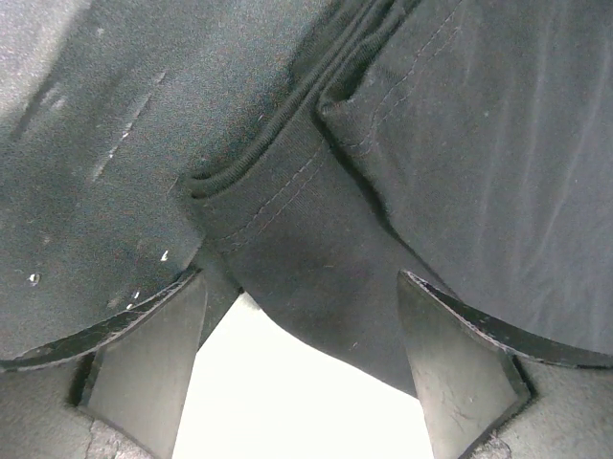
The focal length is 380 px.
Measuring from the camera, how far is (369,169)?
139mm

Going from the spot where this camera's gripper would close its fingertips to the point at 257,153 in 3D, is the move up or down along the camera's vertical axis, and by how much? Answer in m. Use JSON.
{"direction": "up", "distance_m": 0.046}

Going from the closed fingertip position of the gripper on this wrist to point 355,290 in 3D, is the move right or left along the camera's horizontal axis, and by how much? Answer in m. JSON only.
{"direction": "right", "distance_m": 0.026}

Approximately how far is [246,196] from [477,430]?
9.0 centimetres

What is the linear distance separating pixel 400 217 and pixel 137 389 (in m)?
0.119

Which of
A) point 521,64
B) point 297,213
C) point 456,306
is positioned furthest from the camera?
point 521,64

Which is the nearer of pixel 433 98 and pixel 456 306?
pixel 456 306

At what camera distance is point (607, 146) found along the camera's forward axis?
0.221m

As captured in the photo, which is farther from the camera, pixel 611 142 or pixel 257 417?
pixel 611 142

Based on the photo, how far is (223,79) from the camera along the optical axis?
10.8 centimetres

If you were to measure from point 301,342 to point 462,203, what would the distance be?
10.3cm

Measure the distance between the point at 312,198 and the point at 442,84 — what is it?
0.221ft

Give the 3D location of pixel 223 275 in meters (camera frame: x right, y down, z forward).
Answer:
(-0.030, 0.017, 0.141)

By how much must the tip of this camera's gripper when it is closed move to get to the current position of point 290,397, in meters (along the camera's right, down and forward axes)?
(-0.005, 0.065, 0.042)

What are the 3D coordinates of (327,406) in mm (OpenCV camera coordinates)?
(13, 99, 210)

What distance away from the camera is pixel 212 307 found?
0.475 feet

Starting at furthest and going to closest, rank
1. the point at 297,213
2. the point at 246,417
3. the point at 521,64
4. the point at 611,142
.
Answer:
1. the point at 611,142
2. the point at 246,417
3. the point at 521,64
4. the point at 297,213

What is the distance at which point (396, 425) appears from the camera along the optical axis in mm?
257

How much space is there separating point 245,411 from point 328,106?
0.146 m

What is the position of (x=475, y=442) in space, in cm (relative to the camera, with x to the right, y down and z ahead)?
(3.8, 4.7, 8.1)

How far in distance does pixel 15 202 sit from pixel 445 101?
149mm

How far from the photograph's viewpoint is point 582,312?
32.3 cm

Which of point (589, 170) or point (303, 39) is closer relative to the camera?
point (303, 39)

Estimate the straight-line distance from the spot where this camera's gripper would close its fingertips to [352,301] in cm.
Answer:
3.9

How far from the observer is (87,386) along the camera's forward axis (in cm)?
6.8

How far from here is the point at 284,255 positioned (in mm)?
142

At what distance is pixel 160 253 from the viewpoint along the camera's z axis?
122 millimetres
